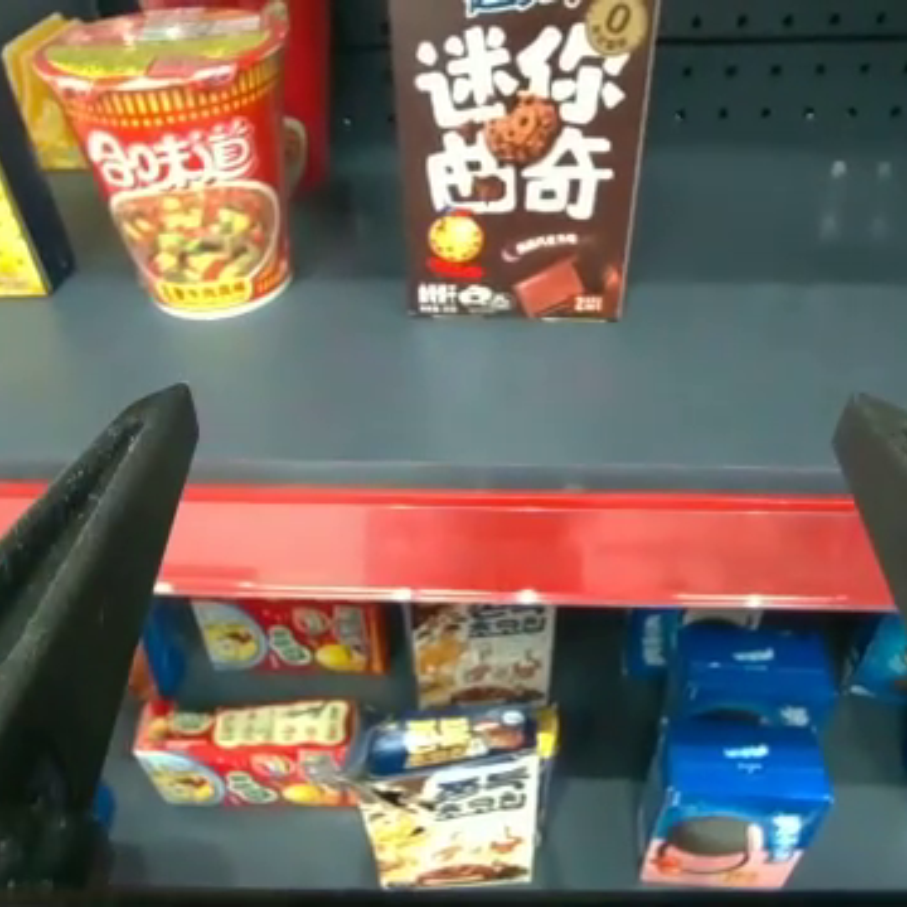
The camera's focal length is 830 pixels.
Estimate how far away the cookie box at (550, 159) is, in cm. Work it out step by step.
Actual span ~ 8.7 cm
Edge pixels: (404, 159), (641, 159)
Span in the image = 641 - 404 = 237 px
Depth = focal length * actual span / span in the image = 830 * 8.7 / 237 = 30.5 cm
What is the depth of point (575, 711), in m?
0.664
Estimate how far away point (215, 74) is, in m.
0.295
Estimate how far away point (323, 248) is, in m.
0.408
